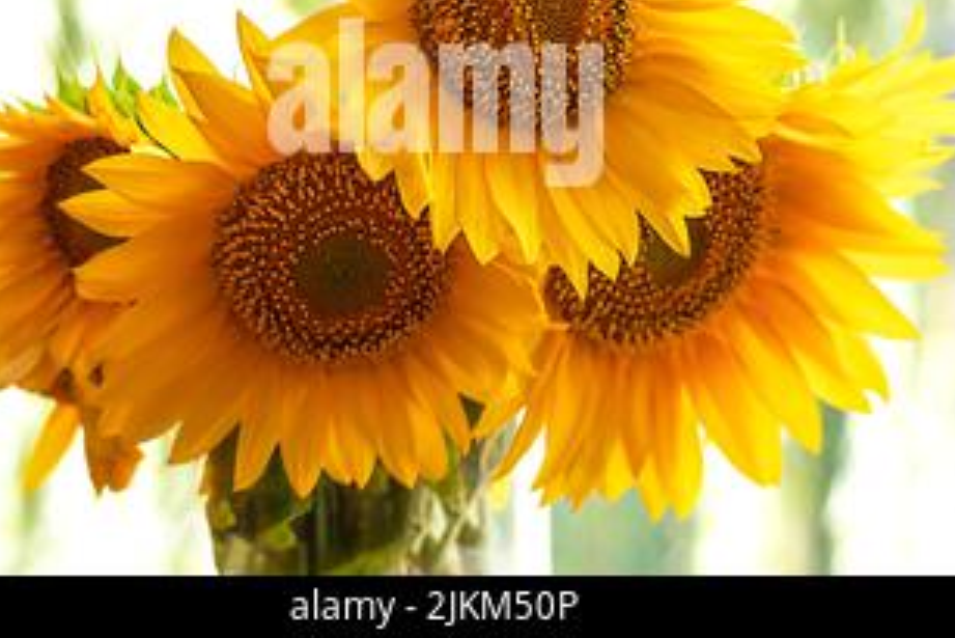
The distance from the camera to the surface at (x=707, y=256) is 77.1 centimeters.
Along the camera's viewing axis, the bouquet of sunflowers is 71.3 centimeters out.
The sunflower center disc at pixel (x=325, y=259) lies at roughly 75.1 centimeters from the camera.
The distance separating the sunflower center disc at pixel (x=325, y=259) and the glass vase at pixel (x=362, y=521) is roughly 9.6 centimeters.
